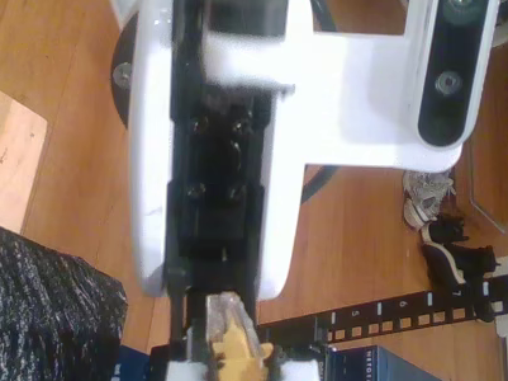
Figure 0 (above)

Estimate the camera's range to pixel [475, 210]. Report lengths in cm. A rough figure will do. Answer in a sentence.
The distance from the camera to pixel [475, 210] comes out to 399 cm.
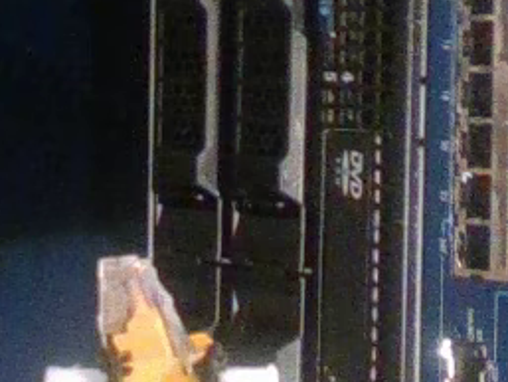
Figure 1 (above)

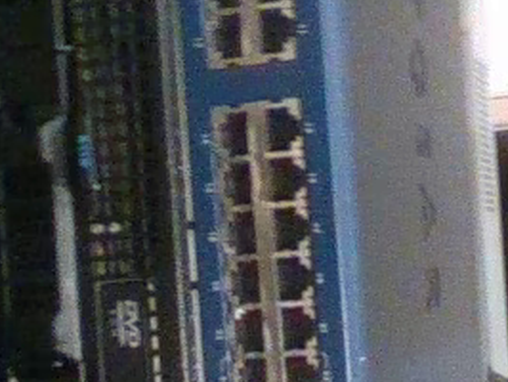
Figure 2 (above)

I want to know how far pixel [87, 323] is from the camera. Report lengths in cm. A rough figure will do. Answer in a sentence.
From the lens, pixel [87, 323] is about 34 cm away.
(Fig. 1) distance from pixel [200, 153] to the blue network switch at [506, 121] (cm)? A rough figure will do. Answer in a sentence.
The 3D distance between pixel [200, 153] and the blue network switch at [506, 121] comes to 9 cm.
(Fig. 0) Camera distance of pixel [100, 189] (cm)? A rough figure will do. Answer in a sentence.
Seen from the camera, pixel [100, 189] lies at a depth of 218 cm.
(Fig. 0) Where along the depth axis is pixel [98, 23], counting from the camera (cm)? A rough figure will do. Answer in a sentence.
Pixel [98, 23] has a depth from the camera of 234 cm.
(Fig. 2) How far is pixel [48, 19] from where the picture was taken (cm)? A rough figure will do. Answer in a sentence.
The estimated depth of pixel [48, 19] from the camera is 35 cm.
